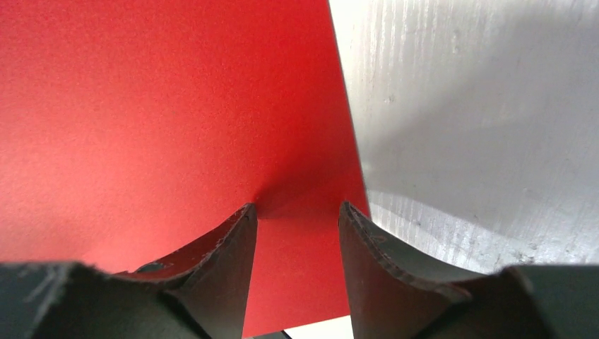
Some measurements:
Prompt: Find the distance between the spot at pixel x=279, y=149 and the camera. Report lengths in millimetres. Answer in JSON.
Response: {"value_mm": 142}

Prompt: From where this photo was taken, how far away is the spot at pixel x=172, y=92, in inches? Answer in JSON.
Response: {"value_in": 5}

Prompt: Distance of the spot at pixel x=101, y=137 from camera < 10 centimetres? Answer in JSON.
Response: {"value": false}

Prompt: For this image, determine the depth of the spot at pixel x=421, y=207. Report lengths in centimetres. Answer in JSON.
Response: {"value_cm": 13}

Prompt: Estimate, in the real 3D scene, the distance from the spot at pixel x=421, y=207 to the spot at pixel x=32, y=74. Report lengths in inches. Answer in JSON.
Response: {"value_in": 7}

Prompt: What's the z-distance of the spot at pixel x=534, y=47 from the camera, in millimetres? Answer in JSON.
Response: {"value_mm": 79}

